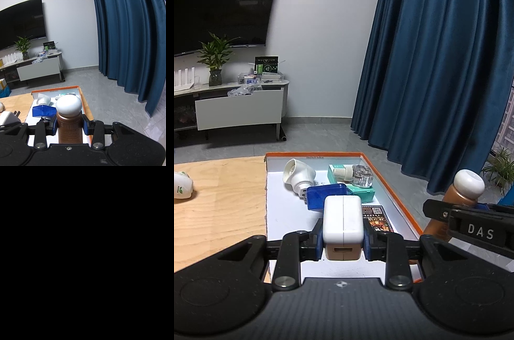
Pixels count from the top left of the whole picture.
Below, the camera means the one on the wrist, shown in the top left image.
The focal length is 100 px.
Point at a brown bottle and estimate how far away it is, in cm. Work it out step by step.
Location: (70, 130)
Edges: (57, 119), (82, 118)
Apparent size = sqrt((82 - 57)^2 + (119 - 118)^2) = 25 px
Actual size ≈ 3.0 cm
Distance from the camera = focal length * actual size / apparent size = 100 * 3.0 / 25 = 12.0 cm
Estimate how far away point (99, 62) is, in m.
1.681
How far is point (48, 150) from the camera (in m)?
0.053
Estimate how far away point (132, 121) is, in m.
0.726
